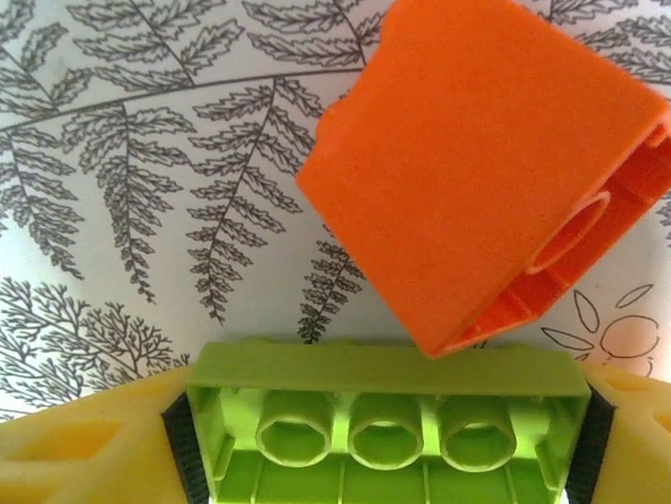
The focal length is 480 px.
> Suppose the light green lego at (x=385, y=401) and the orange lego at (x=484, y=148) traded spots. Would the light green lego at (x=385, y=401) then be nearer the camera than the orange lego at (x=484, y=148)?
yes
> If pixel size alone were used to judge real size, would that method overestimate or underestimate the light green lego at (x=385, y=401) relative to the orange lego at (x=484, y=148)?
underestimate
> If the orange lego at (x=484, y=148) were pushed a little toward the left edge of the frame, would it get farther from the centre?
no
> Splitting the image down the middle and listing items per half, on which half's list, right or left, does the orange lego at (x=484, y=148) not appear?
left
